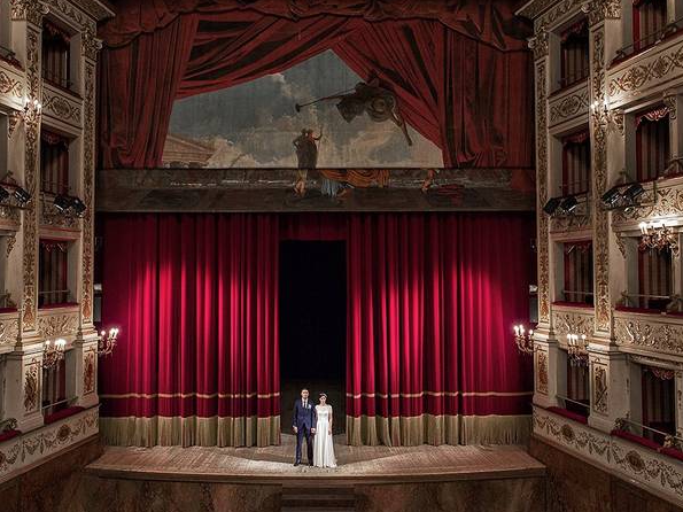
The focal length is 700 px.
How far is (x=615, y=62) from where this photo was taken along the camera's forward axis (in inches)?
486

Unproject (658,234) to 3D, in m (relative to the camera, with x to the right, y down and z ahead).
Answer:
(5.06, -0.35, 11.41)

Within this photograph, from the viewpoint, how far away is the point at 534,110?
51.2ft

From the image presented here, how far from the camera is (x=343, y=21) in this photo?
1578cm

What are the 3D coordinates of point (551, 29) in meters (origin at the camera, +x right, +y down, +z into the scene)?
(4.37, -4.73, 14.54)

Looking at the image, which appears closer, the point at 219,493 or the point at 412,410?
the point at 219,493

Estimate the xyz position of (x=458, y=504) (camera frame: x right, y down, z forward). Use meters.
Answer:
(2.23, 4.75, 13.73)

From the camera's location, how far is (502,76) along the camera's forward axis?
15774 millimetres

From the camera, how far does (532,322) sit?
1609 cm

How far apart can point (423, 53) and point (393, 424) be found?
835cm

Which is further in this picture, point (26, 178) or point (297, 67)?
point (297, 67)

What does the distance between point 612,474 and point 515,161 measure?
6832 millimetres

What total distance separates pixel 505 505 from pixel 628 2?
9.64 metres

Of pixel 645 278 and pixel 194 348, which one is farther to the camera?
pixel 194 348

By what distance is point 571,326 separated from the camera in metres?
13.8

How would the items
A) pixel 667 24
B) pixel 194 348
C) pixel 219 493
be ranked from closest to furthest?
pixel 667 24, pixel 219 493, pixel 194 348

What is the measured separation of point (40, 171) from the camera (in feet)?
43.9

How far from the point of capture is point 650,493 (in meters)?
11.2

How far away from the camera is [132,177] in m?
15.1

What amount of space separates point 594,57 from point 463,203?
162 inches

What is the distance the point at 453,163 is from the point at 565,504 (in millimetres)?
7237

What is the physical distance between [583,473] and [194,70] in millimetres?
11448

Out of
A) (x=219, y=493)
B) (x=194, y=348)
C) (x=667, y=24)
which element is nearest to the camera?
(x=667, y=24)
